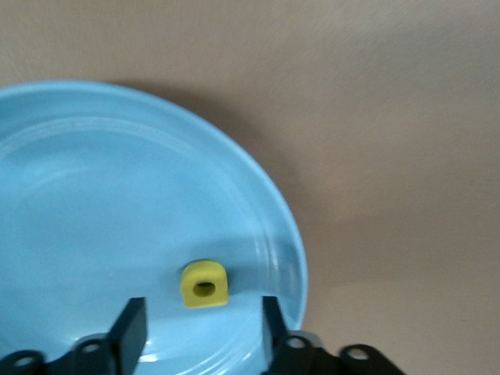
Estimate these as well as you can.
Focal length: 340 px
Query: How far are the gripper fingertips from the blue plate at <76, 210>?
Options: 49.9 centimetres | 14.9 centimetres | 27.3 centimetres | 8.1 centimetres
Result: 8.1 centimetres
